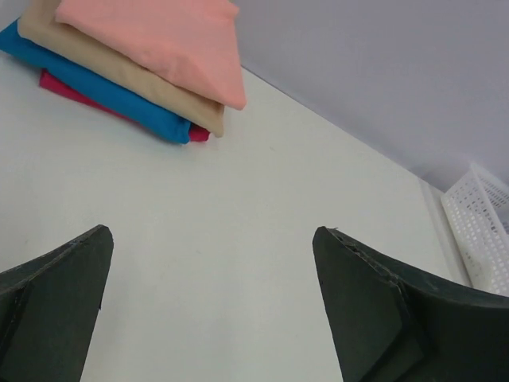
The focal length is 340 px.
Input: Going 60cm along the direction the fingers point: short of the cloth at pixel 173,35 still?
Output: no
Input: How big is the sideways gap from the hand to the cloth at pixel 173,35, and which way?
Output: 5.5cm left
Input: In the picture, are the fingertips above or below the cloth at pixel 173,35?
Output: below
